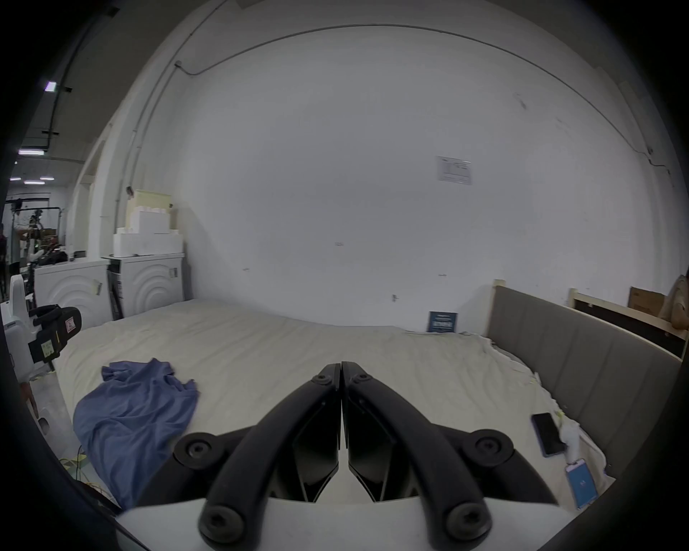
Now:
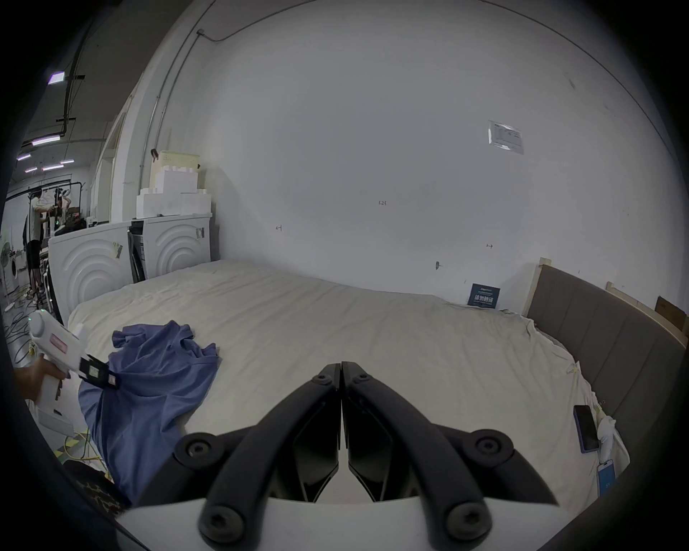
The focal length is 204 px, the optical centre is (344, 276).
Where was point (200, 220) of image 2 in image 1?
[173, 260]
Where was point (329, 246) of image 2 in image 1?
[293, 286]
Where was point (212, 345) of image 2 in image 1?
[191, 381]
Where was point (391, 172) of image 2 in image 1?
[346, 214]
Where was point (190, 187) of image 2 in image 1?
[163, 227]
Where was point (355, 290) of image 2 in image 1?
[319, 326]
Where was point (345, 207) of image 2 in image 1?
[306, 249]
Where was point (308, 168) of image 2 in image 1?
[271, 213]
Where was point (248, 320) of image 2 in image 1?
[221, 358]
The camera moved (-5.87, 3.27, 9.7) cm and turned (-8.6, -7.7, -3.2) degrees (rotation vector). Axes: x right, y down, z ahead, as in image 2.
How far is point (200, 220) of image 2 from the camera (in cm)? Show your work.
Same point in image 1: (173, 260)
Lens distortion: too large to triangulate
Depth by eye ≈ 122.2 cm
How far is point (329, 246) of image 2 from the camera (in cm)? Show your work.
Same point in image 1: (293, 286)
Lens distortion: small
Corrected for the turn = (293, 286) rotated by (8.6, 7.7, 3.2) degrees = (322, 253)
Shift in x = 322 − 329 = -7 px, too small to triangulate
Depth by eye ≈ 119.0 cm
